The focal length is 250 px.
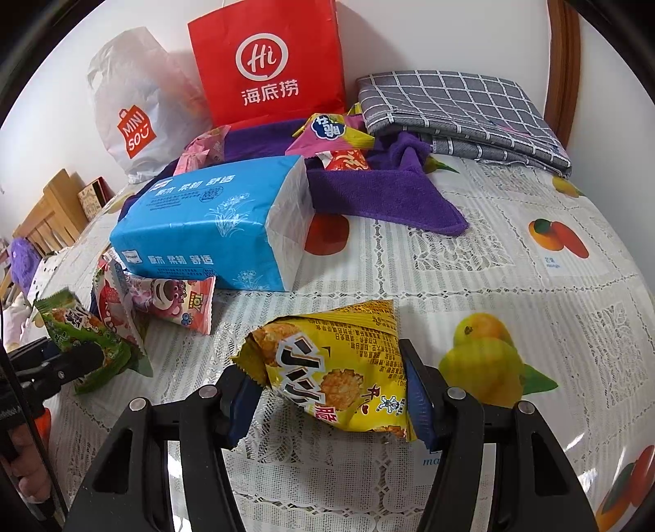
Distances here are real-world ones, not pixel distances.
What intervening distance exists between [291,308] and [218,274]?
0.054m

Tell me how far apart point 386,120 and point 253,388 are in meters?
0.288

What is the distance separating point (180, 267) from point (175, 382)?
0.078 meters

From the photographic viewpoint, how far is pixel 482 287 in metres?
0.142

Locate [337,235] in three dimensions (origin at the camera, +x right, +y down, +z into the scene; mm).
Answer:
(4, -32, 187)

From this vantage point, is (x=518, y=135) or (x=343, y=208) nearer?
(x=343, y=208)

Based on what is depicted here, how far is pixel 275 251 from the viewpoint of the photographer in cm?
13.4

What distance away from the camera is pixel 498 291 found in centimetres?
13.8

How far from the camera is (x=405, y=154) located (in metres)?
0.215

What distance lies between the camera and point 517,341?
0.374ft

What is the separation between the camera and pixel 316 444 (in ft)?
0.307

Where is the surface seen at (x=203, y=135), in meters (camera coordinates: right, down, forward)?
(-0.172, -0.191, 0.265)

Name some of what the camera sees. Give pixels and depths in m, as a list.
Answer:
- folded grey checked cloth [459,110]: 0.274 m
- pink bear packet [176,298]: 0.140 m
- yellow snack packet [335,369]: 0.088 m

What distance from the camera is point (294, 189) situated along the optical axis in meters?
0.156

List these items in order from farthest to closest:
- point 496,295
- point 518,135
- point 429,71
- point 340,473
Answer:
point 429,71 → point 518,135 → point 496,295 → point 340,473

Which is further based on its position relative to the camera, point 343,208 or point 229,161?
point 229,161

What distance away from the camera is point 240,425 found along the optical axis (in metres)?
0.069

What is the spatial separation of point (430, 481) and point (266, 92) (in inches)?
18.08
